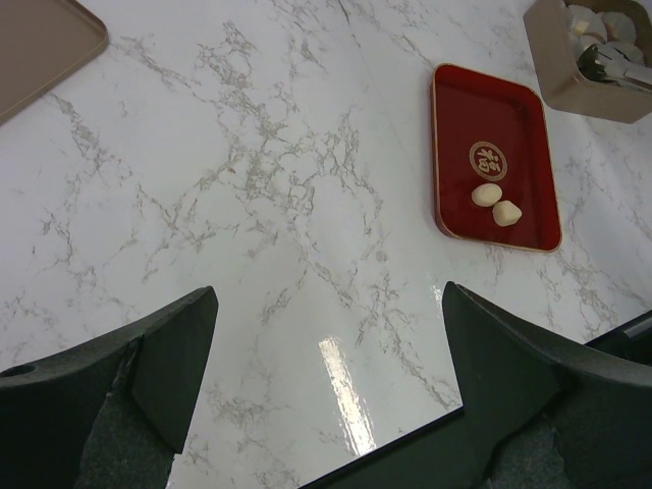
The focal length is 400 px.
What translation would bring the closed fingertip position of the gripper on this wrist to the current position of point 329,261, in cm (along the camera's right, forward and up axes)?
(-0.1, 25.3, 0.3)

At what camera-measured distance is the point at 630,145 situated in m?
0.596

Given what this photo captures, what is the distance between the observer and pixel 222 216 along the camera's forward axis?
0.384 meters

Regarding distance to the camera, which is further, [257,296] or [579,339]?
[579,339]

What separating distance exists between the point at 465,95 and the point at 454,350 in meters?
0.477

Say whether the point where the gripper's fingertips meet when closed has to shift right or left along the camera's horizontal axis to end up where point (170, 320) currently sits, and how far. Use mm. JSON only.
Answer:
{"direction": "left", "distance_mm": 42}

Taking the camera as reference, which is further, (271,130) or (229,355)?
(271,130)

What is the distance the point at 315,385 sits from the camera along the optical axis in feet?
1.186

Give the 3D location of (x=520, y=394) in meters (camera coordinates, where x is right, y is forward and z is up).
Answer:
(0.042, 0.088, -0.033)

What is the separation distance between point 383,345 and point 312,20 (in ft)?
1.304

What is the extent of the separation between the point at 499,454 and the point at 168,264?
1.054 feet

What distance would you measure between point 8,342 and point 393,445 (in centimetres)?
33.2

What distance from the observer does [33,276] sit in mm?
324

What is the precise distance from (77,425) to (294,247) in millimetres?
329

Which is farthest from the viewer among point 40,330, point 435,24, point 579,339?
point 435,24

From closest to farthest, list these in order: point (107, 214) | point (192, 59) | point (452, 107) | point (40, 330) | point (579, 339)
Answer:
1. point (40, 330)
2. point (107, 214)
3. point (192, 59)
4. point (579, 339)
5. point (452, 107)

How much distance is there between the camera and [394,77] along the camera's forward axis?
1.643ft

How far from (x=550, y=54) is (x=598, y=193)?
0.208 m

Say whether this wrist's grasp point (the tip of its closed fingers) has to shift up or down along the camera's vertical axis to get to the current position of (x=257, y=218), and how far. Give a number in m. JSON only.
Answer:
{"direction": "up", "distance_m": 0.045}

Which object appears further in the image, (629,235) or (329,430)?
(629,235)

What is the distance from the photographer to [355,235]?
418mm

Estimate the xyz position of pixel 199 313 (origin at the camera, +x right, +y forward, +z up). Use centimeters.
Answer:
(-4.3, 12.9, -2.2)

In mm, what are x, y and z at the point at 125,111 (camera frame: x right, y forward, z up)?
(-203, 389, 132)

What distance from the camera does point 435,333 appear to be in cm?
41.1

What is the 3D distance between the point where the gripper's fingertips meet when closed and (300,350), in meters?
0.233

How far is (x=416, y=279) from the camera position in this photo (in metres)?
0.423

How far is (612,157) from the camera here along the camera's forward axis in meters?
0.575
